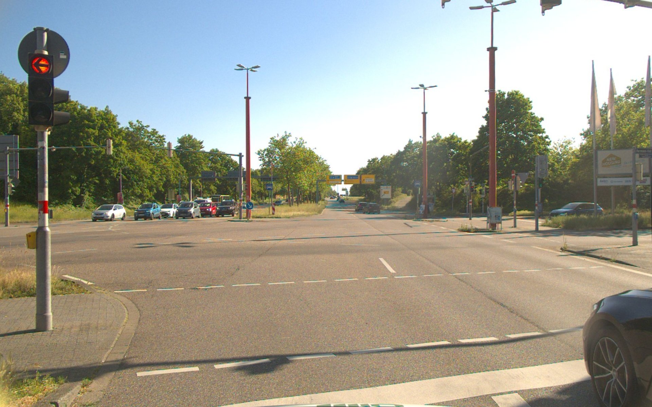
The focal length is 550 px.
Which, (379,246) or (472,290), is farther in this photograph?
(379,246)

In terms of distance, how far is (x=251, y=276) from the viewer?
11588mm

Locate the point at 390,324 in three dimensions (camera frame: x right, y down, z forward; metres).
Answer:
(0.77, 1.54, 7.16)

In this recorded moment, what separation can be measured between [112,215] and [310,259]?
39541 mm

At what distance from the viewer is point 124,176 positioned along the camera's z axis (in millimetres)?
73571

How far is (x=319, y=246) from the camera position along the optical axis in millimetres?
19118

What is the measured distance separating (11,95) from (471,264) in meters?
80.9

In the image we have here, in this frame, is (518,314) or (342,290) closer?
(518,314)

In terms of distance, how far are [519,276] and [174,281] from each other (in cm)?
720

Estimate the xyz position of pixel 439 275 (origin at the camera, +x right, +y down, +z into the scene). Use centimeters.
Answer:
(236, 156, 1194)

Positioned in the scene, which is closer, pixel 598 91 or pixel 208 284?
pixel 208 284

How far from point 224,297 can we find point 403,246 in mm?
11062

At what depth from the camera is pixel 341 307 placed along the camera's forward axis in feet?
27.2

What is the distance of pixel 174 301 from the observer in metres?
8.71

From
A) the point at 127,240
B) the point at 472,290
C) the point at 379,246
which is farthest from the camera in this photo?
the point at 127,240

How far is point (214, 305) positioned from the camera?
27.4 feet

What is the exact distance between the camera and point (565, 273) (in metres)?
12.4

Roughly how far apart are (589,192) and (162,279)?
66.9 meters

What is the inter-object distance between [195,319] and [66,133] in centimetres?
6208

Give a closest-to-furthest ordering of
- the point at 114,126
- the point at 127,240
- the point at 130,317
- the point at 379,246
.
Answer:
1. the point at 130,317
2. the point at 379,246
3. the point at 127,240
4. the point at 114,126

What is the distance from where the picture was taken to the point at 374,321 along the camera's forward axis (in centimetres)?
726

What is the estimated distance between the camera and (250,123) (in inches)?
1889

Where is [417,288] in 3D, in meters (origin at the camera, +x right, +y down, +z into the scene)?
(1.61, 1.56, 10.22)
